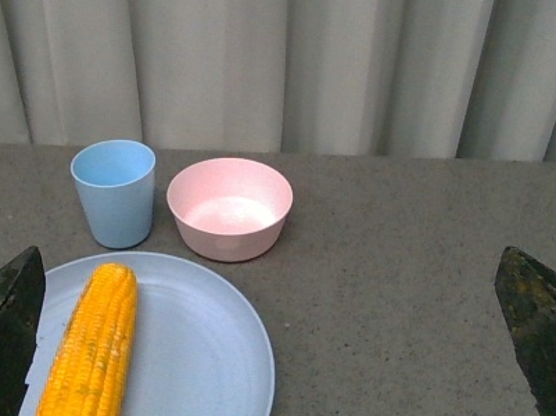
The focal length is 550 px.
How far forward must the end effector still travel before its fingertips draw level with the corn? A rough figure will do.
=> Counting only the direction the gripper points, the corn is ahead of the jaw tips by 131 millimeters.
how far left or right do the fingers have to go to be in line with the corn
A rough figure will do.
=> The TCP must translate sideways to align with the corn, by 90 millimeters to the left.
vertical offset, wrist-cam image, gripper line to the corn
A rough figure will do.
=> Viewed through the wrist-mounted camera, the corn is displaced vertically from the gripper's boresight by 239 millimeters down.
